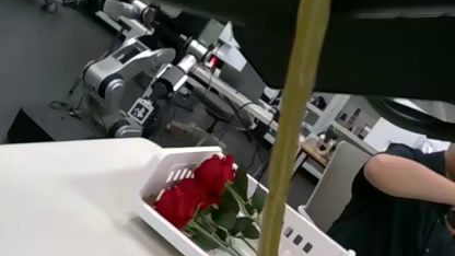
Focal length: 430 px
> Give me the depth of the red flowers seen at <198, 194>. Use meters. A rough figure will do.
about 0.75 m
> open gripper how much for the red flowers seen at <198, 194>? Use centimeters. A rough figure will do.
about 7 cm
